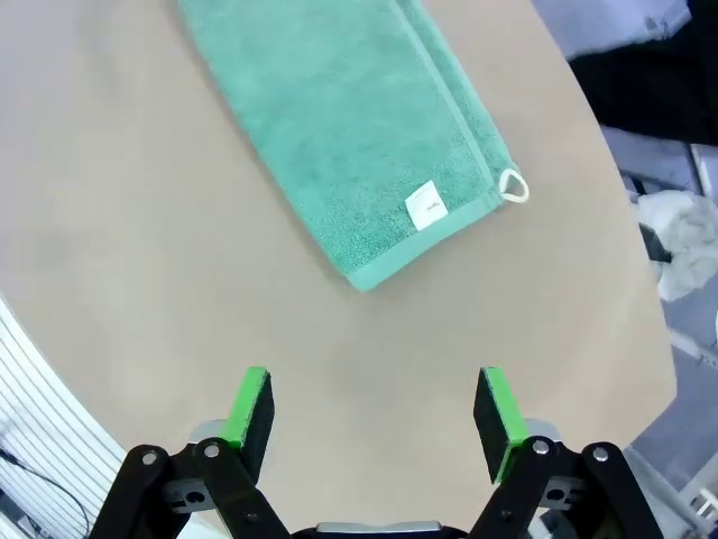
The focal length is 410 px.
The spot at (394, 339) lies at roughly 14.3 in from the camera.
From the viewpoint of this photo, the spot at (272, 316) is 13.6 in away.
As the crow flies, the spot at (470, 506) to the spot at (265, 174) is 17.2 in.
